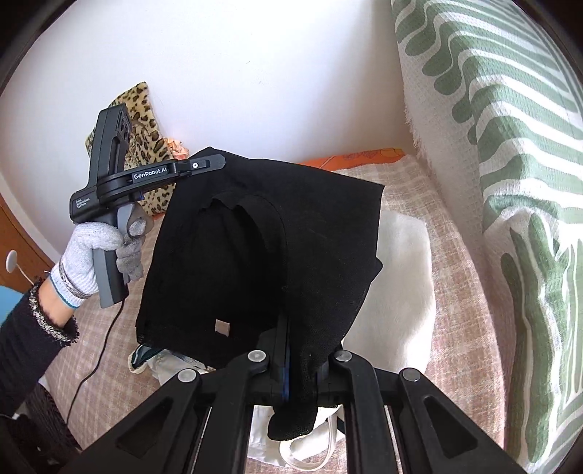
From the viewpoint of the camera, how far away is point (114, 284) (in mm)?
180

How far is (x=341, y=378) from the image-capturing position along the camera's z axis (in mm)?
71

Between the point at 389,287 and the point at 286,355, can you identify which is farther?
the point at 389,287

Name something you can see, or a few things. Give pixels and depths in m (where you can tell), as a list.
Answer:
- checked beige bedspread [452, 292]: 0.173 m
- small grey tag [222, 327]
- black garment [277, 263]
- leopard-print cushion [146, 120]: 0.358 m

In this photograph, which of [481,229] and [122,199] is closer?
[122,199]

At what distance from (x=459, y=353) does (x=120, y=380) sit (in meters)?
0.414

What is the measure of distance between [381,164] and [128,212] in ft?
1.191

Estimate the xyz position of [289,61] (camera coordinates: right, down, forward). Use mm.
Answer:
(-9, -372, 315)

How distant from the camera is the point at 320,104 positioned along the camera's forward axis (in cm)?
38.0

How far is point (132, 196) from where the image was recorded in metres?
0.164

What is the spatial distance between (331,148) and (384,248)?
365 mm

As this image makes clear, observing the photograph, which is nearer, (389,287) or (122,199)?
(389,287)

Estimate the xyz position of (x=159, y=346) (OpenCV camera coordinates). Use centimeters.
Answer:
(-12.4, 8.5, 16.7)

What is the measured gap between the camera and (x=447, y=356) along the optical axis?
0.143m

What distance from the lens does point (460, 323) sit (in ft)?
0.500

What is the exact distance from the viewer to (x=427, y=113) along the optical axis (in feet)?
0.825

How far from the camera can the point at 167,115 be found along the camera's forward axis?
0.407 metres

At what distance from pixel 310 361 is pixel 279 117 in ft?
1.548
